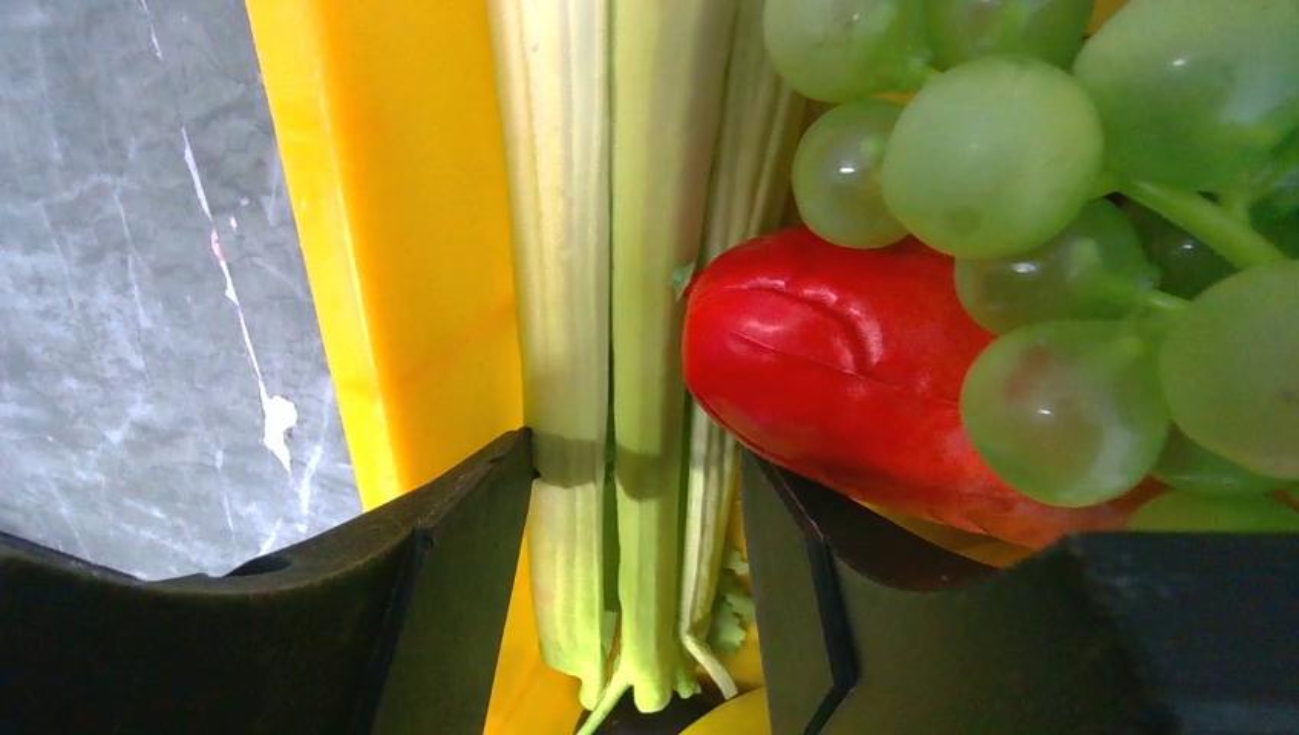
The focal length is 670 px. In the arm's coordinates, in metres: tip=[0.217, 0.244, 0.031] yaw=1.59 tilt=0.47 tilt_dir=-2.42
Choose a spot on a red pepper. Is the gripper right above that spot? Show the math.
Red pepper: at (832, 345)
Where the gripper would land: (635, 447)
Error right in the image ≈ 0.041 m
Error up in the image ≈ 0.044 m
Image right, in the arm's axes = (cos(yaw), sin(yaw)) = (cos(1.59), sin(1.59)) = (-0.019, 1.000)
Image up, in the arm's axes = (-sin(yaw), cos(yaw)) = (-1.000, -0.019)
Move = error right · image right + error up · image up = 0.041 · (-0.019, 1.000) + 0.044 · (-1.000, -0.019) = (-0.045, 0.040) m
Goal = tip + move = (0.217, 0.244) + (-0.045, 0.040) = (0.172, 0.284) m
Distance to move = √((-0.045)² + 0.040²) = 0.060 m
Lined up (within 0.02 m)? 0.060 ≥ 0.02, so no
